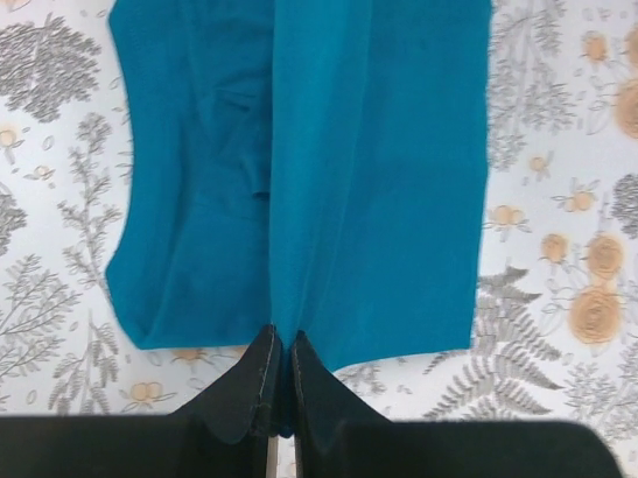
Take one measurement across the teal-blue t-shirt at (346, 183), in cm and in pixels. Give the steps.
Actual size ≈ 21.8 cm
Opposite edges: (132, 182), (484, 185)
Size in the image = √((484 - 132)² + (185 - 182)²) = 352 px
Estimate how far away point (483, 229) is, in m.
0.300
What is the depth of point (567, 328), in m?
0.312
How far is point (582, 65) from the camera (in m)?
0.307
